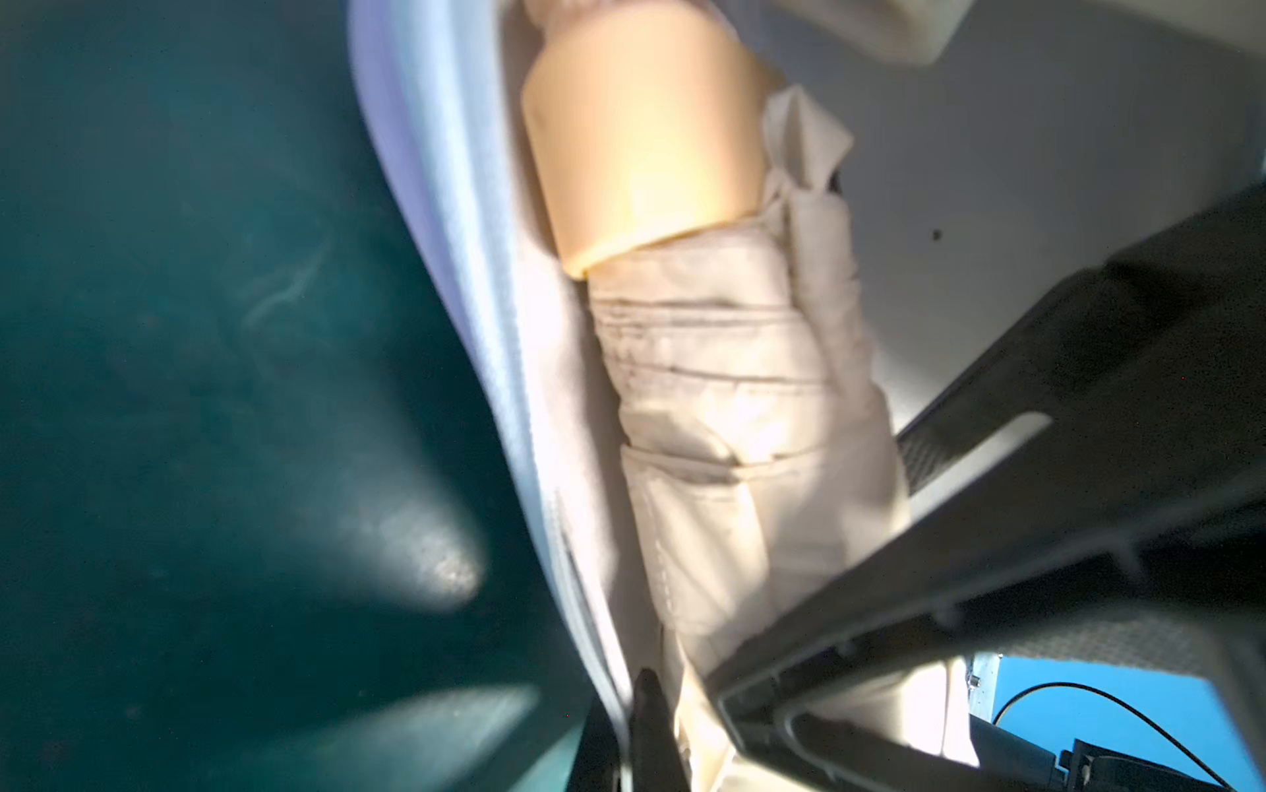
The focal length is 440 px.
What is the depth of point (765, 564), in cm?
6.9
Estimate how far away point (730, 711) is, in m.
0.077
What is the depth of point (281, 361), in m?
0.052
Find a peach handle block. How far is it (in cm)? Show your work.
Pixel: (643, 94)
Edge pixels: (533, 157), (763, 98)
Size in pixels = √((763 − 533)² + (157 − 98)²) = 237 px
Real size ≈ 2.9 cm
Depth = focal length × real size / size in pixels = 440 × 2.9 / 237 = 5.4 cm
